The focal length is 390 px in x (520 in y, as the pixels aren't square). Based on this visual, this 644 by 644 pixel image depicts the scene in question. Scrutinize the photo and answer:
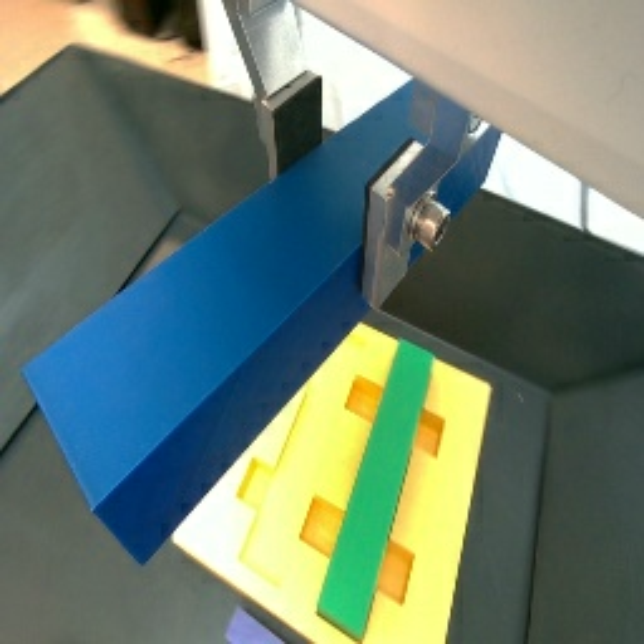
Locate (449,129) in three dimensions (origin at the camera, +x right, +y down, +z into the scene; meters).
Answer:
(0.039, -0.042, 0.113)

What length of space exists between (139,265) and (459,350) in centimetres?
43.3

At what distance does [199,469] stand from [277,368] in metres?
0.032

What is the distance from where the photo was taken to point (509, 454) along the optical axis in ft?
1.393

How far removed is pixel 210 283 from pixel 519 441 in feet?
1.370

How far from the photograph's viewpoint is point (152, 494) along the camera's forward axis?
0.328 feet

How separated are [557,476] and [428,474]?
148 millimetres

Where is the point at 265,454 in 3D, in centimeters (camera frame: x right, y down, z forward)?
(-4.7, 9.4, 37.1)

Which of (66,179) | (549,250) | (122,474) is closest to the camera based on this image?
(122,474)

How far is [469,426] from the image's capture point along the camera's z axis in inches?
15.02

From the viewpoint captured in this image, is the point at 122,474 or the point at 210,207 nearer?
the point at 122,474

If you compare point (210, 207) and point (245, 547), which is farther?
point (210, 207)

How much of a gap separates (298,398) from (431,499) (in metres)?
0.142

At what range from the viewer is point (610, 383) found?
40.5 centimetres

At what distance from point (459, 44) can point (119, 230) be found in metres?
0.545

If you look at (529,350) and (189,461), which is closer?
(189,461)

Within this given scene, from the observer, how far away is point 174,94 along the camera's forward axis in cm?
48.4

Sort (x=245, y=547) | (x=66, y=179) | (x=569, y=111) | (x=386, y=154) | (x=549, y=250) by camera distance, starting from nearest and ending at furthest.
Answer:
1. (x=569, y=111)
2. (x=386, y=154)
3. (x=245, y=547)
4. (x=549, y=250)
5. (x=66, y=179)

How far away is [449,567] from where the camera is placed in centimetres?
32.7

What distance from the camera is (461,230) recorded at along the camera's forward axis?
0.411m

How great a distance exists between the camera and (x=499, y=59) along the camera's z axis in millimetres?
61

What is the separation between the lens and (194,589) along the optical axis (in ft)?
1.211

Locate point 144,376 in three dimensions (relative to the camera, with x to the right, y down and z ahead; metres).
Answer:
(-0.045, 0.011, 0.103)
